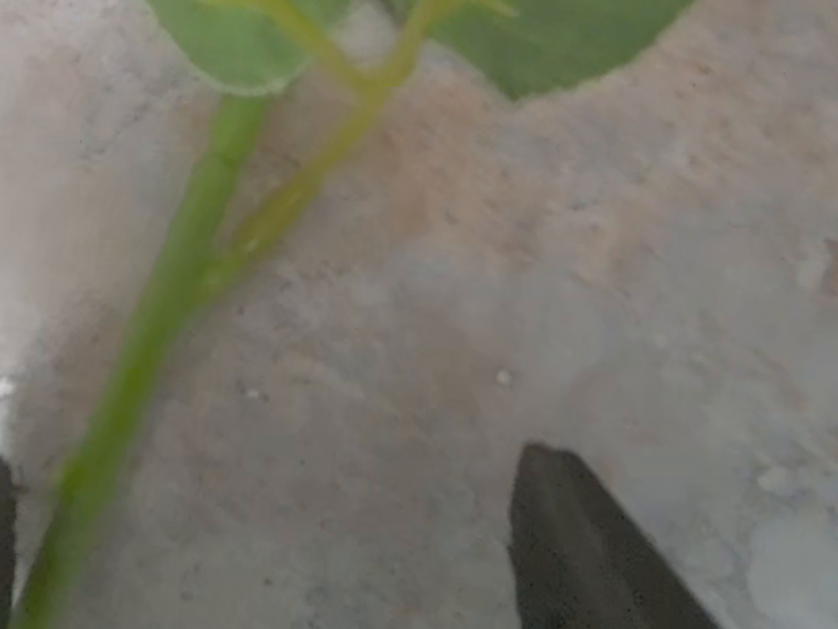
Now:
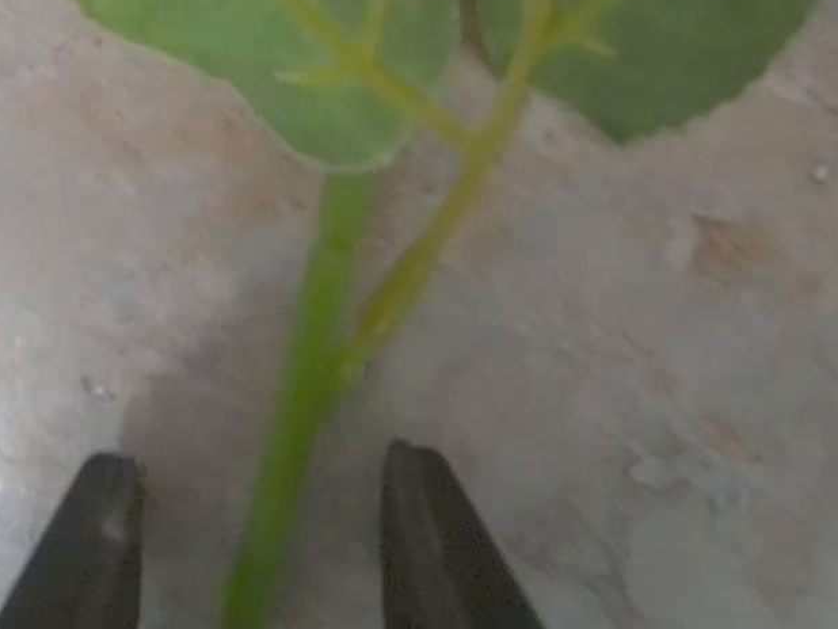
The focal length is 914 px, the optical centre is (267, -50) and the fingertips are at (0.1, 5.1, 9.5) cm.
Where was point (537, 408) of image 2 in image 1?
[671, 418]
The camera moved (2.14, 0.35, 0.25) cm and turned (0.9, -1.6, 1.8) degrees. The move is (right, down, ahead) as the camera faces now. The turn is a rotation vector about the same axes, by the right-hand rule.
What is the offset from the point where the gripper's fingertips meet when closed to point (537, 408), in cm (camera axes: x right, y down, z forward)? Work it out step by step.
In image 1: (671, 418)
Lens distortion: small
Corrected for the turn = (671, 418) rotated by (-0.9, 1.6, -1.8) degrees = (721, 429)
Parallax in x = 721 − 537 = 184 px
Pixels from centre = 721 − 267 = 454 px
Depth = (focal length × move right − pixels from centre × move ahead) / parallax = (914 × 2.14 − 454 × 0.25) / 184 = (1955.96 − 113.5) / 184 = 1842.46 / 184 = 10.0 cm
Right of the camera ≈ 3.0 cm
Down from the camera ≈ 4.7 cm
Offset = (right, down, depth) − fingertips = (3.0, 4.7, 10.0) − (0.1, 5.1, 9.5) = (2.9, -0.4, 0.5) cm
Between the fingers? maybe
